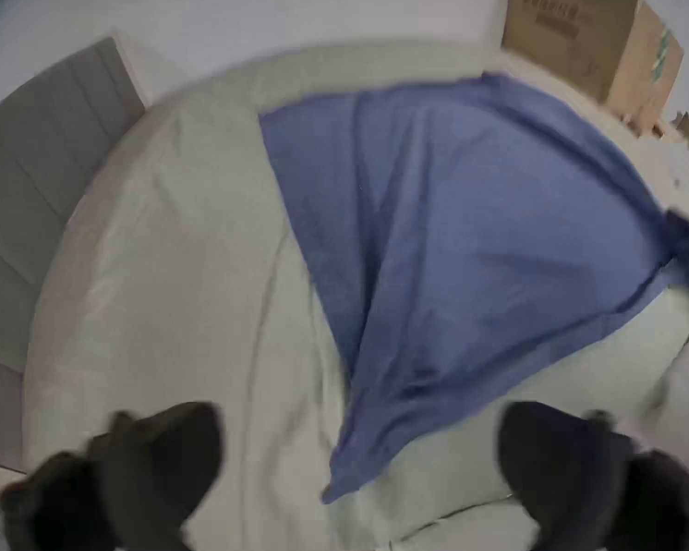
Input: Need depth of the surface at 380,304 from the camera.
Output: around 18.0 centimetres
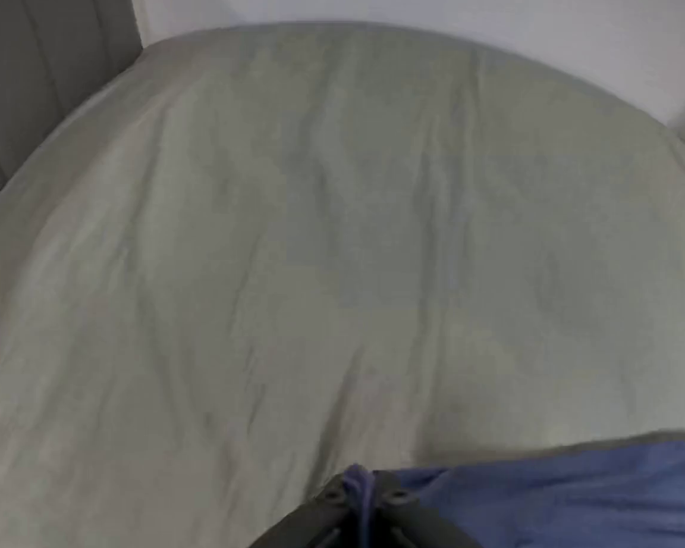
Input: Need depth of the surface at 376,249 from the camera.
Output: around 22.7 centimetres
